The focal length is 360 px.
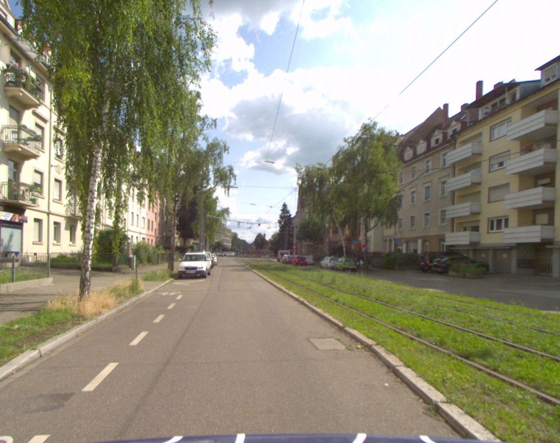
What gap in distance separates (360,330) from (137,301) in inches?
287

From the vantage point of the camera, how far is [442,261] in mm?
31665

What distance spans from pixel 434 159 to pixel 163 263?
33.3 m

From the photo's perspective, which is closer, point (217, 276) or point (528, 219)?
point (217, 276)

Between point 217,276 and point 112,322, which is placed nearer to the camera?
point 112,322

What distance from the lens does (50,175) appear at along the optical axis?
24304 millimetres

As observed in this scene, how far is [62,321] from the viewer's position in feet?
22.7

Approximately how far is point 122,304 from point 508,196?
32.3 m

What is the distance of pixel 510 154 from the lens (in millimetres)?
33979

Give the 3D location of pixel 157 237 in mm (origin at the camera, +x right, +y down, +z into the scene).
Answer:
(-23345, 3065, 64634)

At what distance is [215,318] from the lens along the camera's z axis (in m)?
8.69

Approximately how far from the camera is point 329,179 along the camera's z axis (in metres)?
43.9

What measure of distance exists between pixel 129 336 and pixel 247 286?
32.3ft

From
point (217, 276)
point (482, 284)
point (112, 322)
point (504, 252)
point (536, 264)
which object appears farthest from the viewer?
point (504, 252)

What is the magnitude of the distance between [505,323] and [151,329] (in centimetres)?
846

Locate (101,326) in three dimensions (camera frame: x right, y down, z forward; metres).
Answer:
(-4.08, 2.37, 7.50)

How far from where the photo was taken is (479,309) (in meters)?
11.2

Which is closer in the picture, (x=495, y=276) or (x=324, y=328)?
(x=324, y=328)

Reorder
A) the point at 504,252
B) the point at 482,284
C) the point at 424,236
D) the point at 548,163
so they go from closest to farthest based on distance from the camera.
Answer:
the point at 482,284 → the point at 548,163 → the point at 504,252 → the point at 424,236

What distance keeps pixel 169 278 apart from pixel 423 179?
123 feet

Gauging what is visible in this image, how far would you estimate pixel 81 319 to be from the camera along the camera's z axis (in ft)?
24.0

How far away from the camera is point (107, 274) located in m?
20.2

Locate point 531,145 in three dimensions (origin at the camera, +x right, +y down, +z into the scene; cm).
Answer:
(2007, -589, 3232)
